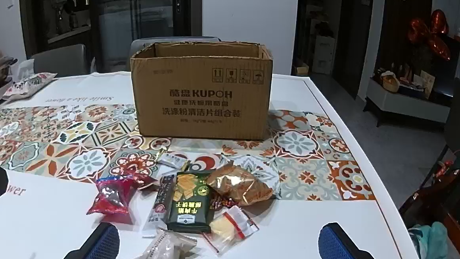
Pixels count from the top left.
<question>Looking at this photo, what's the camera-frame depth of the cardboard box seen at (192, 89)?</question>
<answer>Roughly 38.8 cm.</answer>
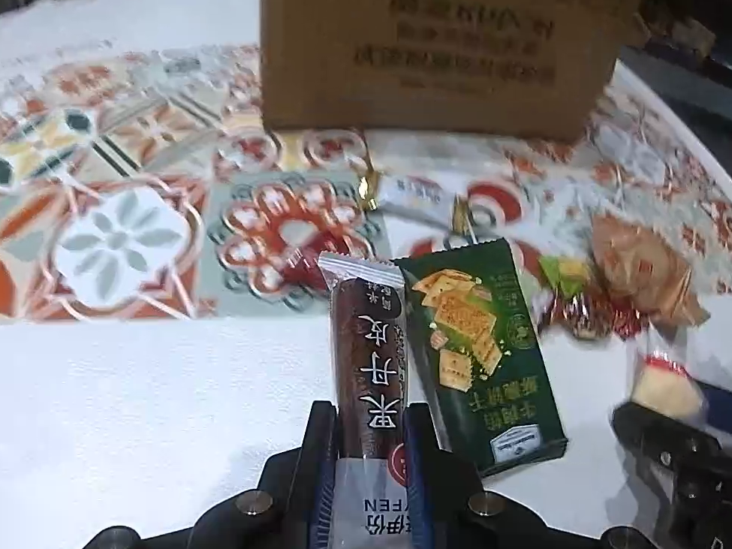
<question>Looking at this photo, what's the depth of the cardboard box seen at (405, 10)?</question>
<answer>Roughly 21.5 cm.</answer>
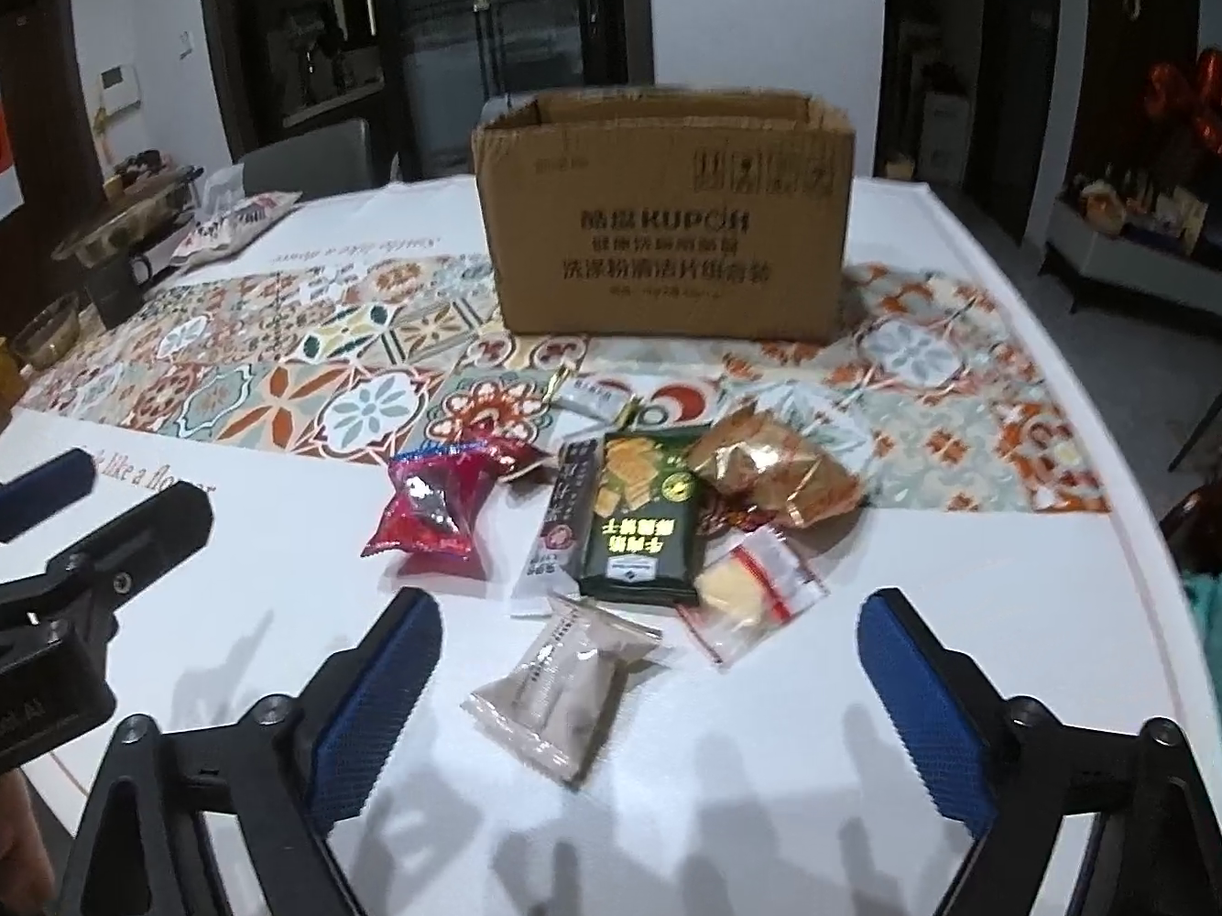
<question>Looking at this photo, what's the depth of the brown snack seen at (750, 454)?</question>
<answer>Roughly 24.9 cm.</answer>
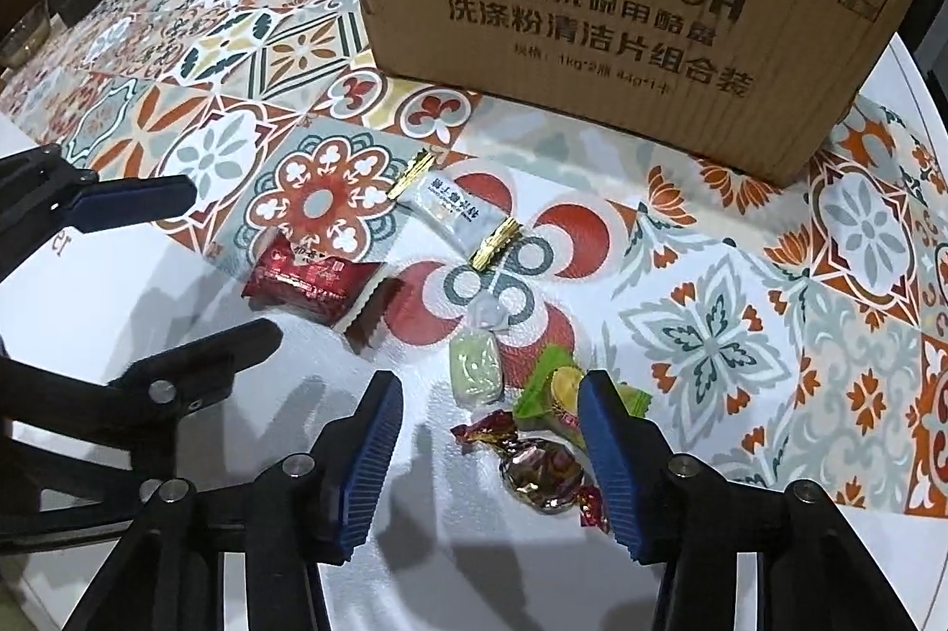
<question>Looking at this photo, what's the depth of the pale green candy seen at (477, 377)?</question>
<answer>Roughly 15.4 cm.</answer>
